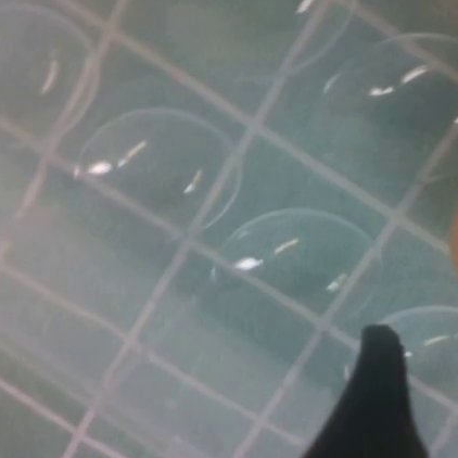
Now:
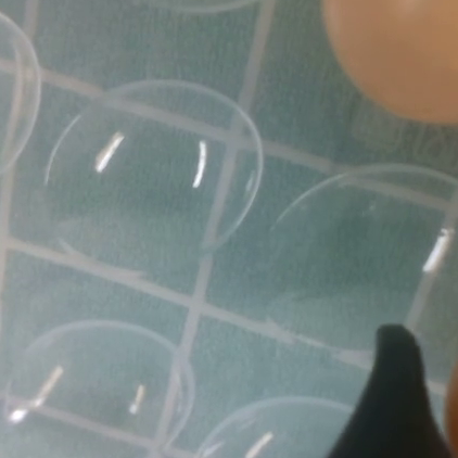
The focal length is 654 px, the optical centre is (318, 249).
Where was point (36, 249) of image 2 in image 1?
[137, 44]
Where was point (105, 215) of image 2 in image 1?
[205, 29]
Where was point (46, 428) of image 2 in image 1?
[99, 202]
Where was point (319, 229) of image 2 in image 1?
[376, 81]
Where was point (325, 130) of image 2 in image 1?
[403, 0]
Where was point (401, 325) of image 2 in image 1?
[418, 174]
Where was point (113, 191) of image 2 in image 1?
[217, 10]
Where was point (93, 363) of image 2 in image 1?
[157, 154]
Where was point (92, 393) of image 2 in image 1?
[148, 180]
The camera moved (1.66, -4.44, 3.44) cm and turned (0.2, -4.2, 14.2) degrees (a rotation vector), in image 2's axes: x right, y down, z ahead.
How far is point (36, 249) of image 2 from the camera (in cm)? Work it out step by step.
Same point in image 1: (137, 44)
Lens distortion: small
Without the rotation = (137, 44) rotated by (-0.2, 4.2, -14.2) degrees = (144, 94)
Parallax in y = 94 − 249 = -155 px
Pixels from centre = 94 − 249 = -155 px
Depth = (focal length × move down − pixels from centre × move ahead) / parallax = (654 × (-4.44) − (-155) × 3.44) / (-155) = (-2903.76 − (-533.2)) / (-155) = -2370.56 / (-155) = 15.3 cm
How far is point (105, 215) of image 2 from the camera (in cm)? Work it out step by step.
Same point in image 1: (205, 29)
Lens distortion: small
Without the rotation = (205, 29) rotated by (-0.2, 4.2, -14.2) degrees = (204, 62)
Parallax in y = 62 − 215 = -153 px
Pixels from centre = 62 − 249 = -187 px
Depth = (focal length × move down − pixels from centre × move ahead) / parallax = (654 × (-4.44) − (-187) × 3.44) / (-153) = (-2903.76 − (-643.28)) / (-153) = -2260.48 / (-153) = 14.8 cm
